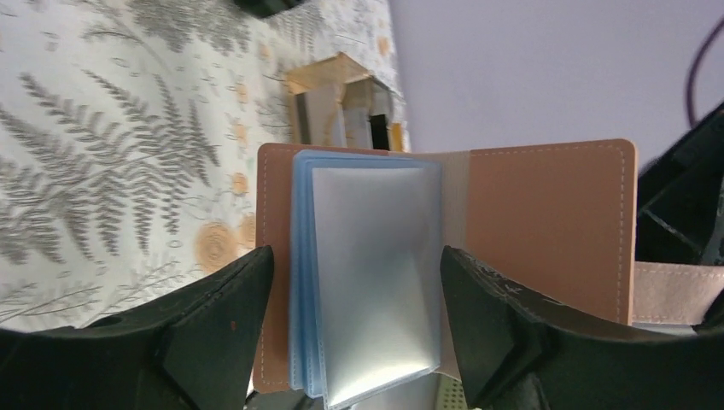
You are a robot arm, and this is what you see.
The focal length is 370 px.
Input: the white-grey card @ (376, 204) less than 4 centimetres from the end effector fingertips
Output: Yes
